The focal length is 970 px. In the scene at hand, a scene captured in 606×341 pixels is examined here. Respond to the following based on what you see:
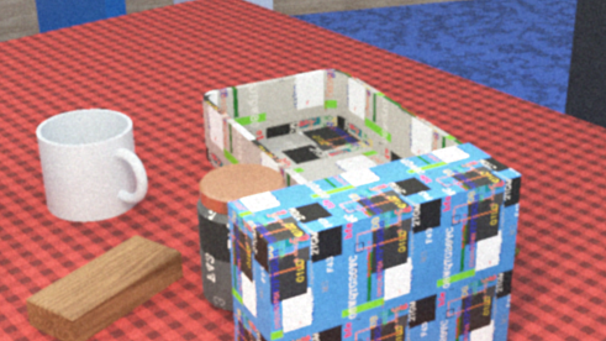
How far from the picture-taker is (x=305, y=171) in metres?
1.050

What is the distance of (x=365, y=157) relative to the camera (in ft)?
3.540

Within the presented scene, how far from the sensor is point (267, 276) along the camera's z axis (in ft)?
2.031

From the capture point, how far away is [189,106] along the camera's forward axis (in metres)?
1.228

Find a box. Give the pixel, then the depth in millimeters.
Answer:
[370,283], 658 millimeters

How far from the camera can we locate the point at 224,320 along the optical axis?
0.806 m

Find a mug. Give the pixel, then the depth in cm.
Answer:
(90,168), 94.0 cm

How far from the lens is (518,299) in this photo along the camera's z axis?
0.825 m

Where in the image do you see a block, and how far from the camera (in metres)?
(104, 289), 0.801 metres

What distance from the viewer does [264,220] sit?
2.070 feet

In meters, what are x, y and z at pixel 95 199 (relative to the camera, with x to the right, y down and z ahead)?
(-0.201, 0.028, 0.955)

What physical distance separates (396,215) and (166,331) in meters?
0.249

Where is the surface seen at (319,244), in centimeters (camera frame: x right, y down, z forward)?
(1.0, 4.7, 62.4)

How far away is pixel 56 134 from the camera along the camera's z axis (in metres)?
0.998
